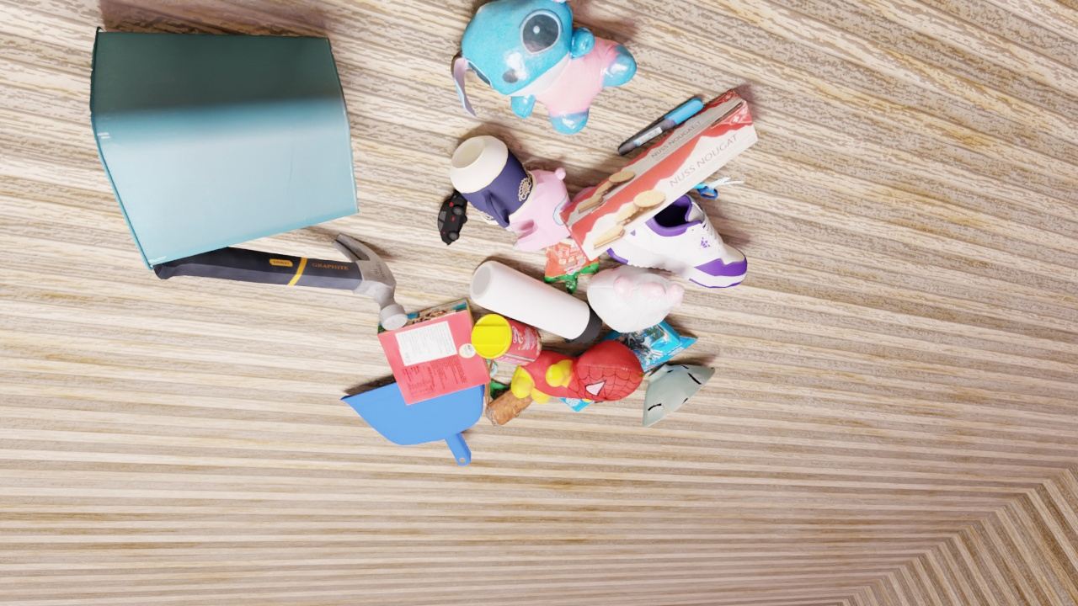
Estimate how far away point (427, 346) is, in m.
1.192
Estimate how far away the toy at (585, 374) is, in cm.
128.0
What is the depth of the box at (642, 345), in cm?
137.9
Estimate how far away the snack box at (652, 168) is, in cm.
99.9
